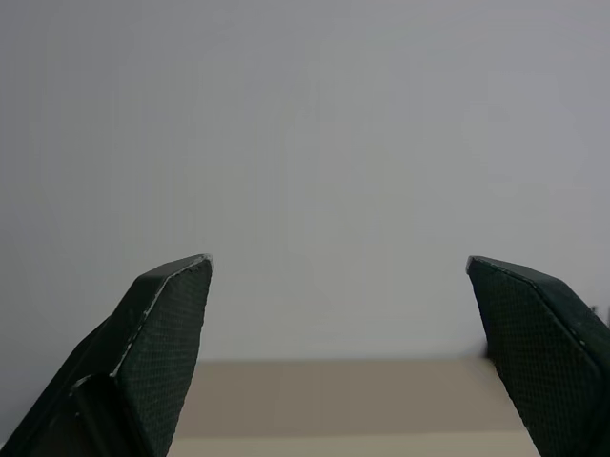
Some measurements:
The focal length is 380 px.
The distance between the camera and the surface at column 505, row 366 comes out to 84 millimeters.
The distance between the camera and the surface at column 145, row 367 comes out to 64 millimeters.
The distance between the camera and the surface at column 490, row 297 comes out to 92 millimeters.
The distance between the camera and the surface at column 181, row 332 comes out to 80 millimeters.
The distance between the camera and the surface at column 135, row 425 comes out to 61 millimeters.
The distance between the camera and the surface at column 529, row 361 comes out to 74 millimeters.
